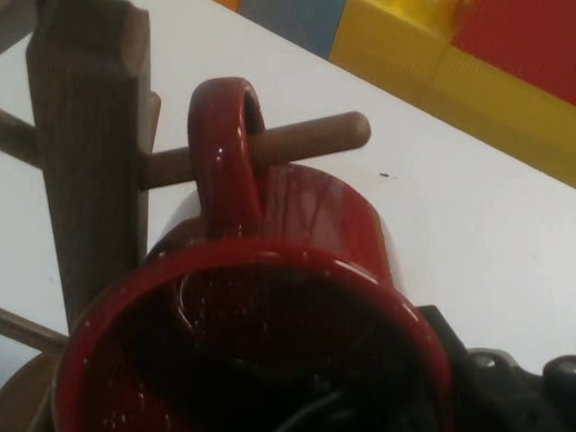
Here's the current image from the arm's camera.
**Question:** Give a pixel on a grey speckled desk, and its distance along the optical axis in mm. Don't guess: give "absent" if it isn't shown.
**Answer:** absent

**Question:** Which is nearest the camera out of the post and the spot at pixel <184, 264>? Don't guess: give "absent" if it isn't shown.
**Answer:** the spot at pixel <184, 264>

